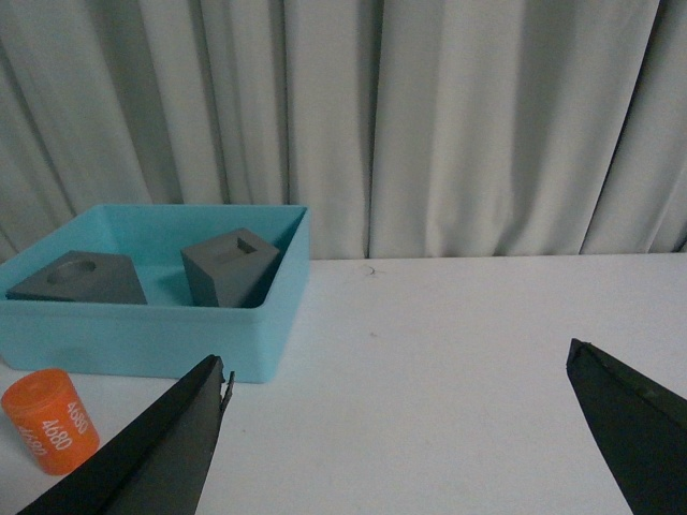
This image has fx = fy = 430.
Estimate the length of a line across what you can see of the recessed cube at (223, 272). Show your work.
Real size ≈ 11.2 cm
Edge pixels: (189, 282), (274, 260)
Apparent size = √((274 − 189)² + (282 − 260)²) = 88 px
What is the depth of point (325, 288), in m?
0.60
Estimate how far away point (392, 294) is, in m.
0.58
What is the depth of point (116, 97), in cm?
53.8
